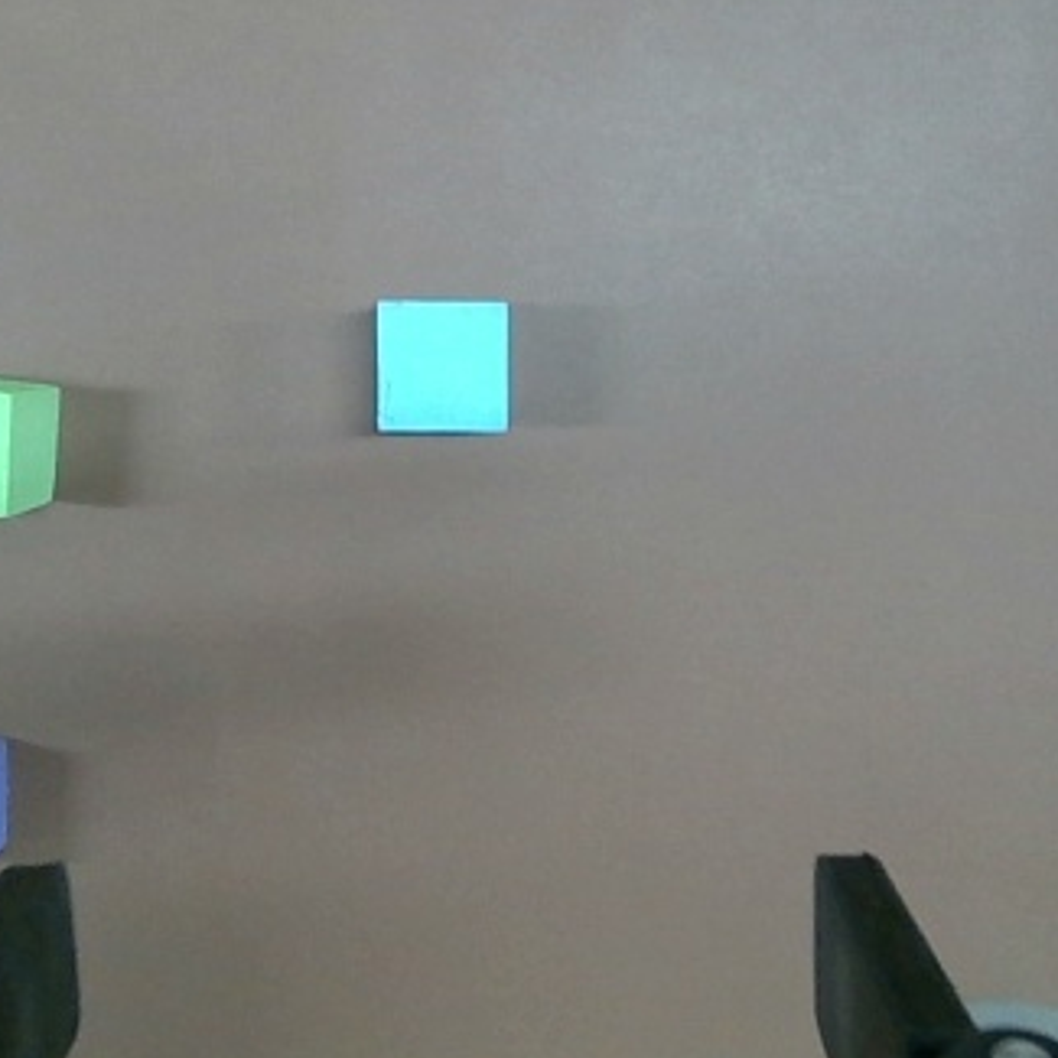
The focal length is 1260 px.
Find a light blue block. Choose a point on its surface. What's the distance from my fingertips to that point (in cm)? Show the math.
Where the fingertips would meet: at (448, 874), depth ≈ 16.4 cm
Light blue block: at (441, 346), depth ≈ 56.5 cm
Ahead = object depth − fingertip depth = 56.5 − 16.4 = 40.1 cm
Right of the fingertips ≈ -3.0 cm
Down from the fingertips ≈ -9.0 cm
Distance = √(ahead² + right² + down²) = √(40.1² + (-3.0)² + (-9.0)²) = 41.2 cm
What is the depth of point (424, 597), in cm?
64.0
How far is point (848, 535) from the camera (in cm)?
63.3
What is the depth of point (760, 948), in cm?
65.5
